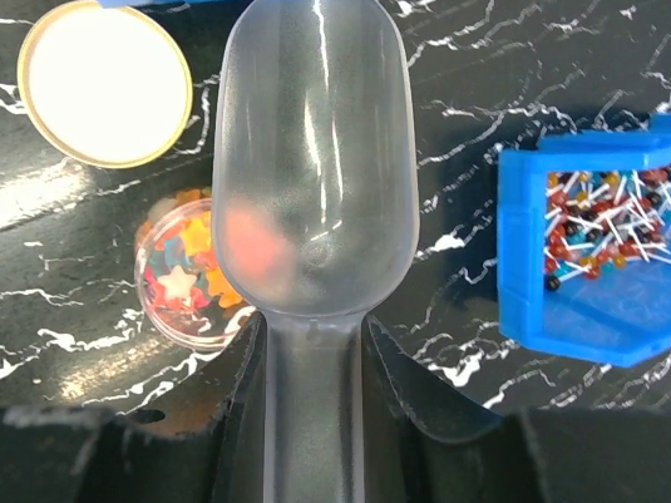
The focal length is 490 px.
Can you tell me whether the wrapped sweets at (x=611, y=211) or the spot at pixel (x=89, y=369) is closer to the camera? the spot at pixel (x=89, y=369)
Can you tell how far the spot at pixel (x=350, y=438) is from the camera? 12.8 centimeters
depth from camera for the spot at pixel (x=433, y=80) 35.4 centimeters
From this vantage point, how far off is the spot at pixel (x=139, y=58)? 26.8 centimeters
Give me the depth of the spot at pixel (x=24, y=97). 24.7 centimeters
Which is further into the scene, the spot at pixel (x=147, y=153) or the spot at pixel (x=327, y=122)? the spot at pixel (x=147, y=153)
